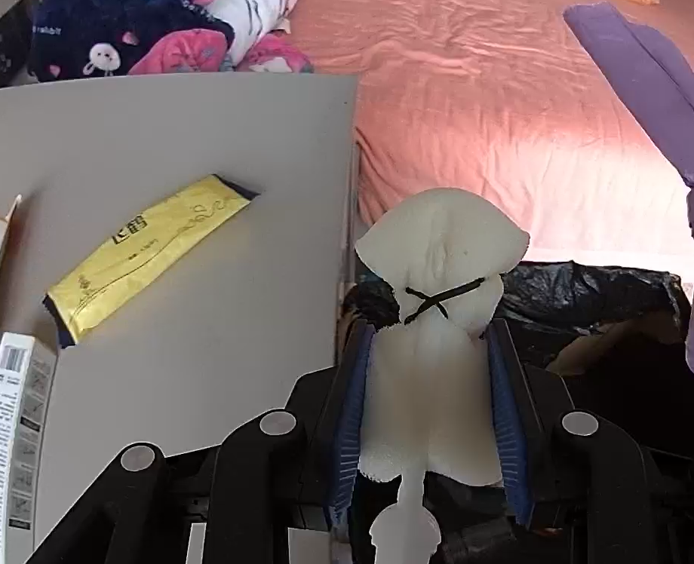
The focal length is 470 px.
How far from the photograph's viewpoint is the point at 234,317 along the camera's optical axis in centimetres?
25.5

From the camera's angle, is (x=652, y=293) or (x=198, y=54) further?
(x=198, y=54)

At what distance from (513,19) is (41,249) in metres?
1.144

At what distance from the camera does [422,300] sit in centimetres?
11.1

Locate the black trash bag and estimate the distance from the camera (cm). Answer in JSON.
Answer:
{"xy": [589, 288], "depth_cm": 37.5}

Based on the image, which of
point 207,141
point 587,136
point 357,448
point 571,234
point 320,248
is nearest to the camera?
point 357,448

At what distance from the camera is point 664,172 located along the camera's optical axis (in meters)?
0.771

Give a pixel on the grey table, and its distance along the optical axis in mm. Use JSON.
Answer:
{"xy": [167, 145], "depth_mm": 324}

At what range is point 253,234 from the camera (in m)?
0.284

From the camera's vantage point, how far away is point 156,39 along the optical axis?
465mm

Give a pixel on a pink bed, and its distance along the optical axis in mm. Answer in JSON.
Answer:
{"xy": [544, 92], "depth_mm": 829}

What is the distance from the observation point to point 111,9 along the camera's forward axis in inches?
17.20

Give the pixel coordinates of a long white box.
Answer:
(12, 439)

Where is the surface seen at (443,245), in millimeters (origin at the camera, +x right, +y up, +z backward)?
(24, 9, -113)

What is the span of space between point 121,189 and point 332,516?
0.298 metres

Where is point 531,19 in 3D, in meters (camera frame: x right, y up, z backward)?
(0.455, 0.674, -0.990)

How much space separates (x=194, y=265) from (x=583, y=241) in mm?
898

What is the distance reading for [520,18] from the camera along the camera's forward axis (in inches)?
39.08

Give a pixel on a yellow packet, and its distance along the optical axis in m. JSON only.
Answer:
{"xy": [144, 254], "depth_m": 0.250}

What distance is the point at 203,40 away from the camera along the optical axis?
458 mm

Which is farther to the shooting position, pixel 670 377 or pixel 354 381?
pixel 670 377

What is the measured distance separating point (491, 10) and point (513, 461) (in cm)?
122.3
